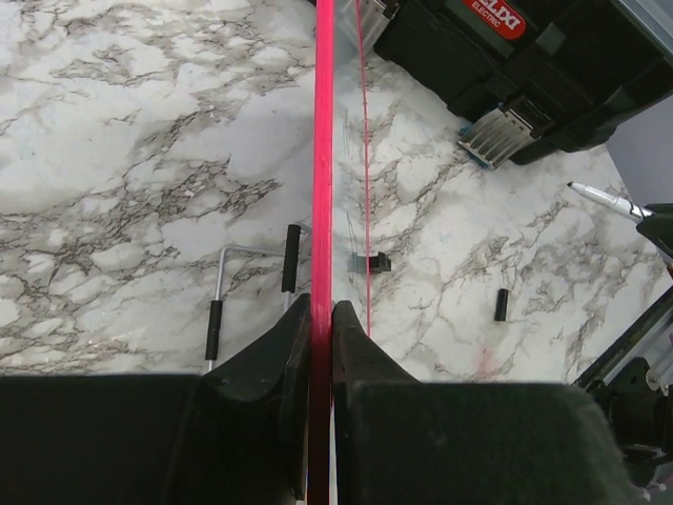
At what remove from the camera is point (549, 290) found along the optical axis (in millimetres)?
549

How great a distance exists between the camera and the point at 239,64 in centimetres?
43.2

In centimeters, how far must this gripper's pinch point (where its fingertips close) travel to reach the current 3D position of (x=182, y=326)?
25.0

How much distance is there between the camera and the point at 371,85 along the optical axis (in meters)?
0.498

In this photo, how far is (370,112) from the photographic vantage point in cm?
48.9

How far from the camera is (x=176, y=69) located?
403 millimetres

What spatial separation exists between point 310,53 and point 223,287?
0.289 metres

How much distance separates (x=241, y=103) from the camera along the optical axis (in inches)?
16.69

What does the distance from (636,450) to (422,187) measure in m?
0.441

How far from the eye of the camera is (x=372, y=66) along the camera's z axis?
505 millimetres

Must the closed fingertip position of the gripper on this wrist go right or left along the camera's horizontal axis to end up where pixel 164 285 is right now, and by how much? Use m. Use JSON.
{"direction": "left", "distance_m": 0.147}

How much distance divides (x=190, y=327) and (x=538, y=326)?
0.424 metres

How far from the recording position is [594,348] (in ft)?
1.846

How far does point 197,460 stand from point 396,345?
1.351 ft

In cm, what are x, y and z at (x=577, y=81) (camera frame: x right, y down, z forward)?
(24.8, -18.3, 42.4)

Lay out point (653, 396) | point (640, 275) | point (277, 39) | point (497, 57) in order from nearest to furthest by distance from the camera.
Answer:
1. point (497, 57)
2. point (277, 39)
3. point (653, 396)
4. point (640, 275)

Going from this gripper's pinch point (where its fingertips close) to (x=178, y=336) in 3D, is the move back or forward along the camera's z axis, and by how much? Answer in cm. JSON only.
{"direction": "forward", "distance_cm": 20.6}

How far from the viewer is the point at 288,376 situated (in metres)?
0.083

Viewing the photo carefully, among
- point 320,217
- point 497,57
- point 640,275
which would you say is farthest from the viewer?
point 640,275

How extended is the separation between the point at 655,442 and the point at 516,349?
19.0 centimetres

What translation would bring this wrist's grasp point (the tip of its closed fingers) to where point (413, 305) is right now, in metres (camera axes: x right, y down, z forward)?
(0.089, 0.035, 0.309)

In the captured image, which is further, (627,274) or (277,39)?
(627,274)

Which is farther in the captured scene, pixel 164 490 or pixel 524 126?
pixel 524 126

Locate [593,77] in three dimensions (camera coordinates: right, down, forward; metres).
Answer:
(0.261, -0.185, 0.418)

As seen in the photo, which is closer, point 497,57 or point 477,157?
point 497,57

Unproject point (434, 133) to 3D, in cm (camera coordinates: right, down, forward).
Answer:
(12.2, -15.9, 52.4)

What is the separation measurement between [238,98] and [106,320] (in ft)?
0.816
